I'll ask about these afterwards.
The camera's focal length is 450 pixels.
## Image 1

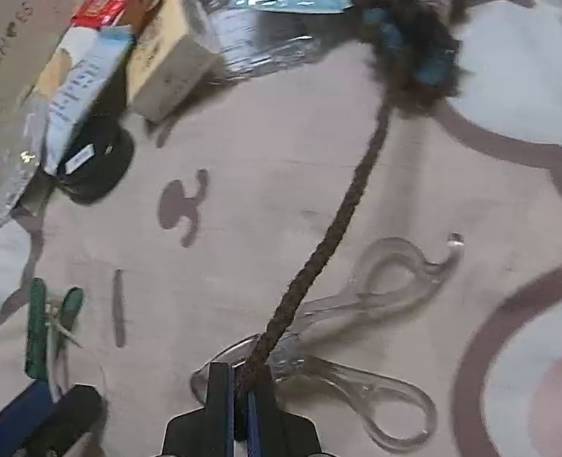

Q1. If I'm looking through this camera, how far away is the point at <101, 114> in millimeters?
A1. 257

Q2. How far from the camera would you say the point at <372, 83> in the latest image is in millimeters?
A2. 202

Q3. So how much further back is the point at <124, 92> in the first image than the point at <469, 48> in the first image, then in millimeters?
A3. 84

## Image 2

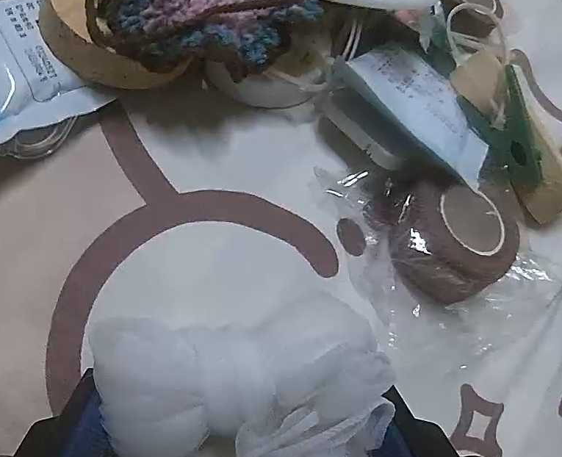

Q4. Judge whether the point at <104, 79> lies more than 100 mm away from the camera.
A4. yes

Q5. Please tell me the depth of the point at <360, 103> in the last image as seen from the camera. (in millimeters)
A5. 163

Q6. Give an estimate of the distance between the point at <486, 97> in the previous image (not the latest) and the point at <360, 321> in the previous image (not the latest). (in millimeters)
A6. 111

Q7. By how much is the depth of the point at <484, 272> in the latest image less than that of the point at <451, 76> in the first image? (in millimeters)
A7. 43

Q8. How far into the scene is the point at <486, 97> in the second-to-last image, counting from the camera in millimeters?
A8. 179

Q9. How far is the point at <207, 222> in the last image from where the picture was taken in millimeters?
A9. 149

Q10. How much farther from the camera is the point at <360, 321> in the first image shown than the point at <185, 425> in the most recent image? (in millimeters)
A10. 68

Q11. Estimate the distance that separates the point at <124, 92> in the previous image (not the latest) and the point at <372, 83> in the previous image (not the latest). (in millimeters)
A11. 163

